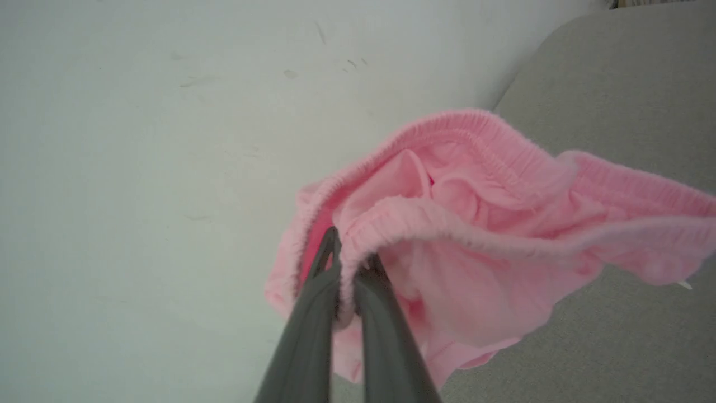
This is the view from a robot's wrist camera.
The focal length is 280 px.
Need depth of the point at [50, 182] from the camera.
0.243 m
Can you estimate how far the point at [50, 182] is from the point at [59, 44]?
0.124 m
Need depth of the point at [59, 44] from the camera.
0.215 m
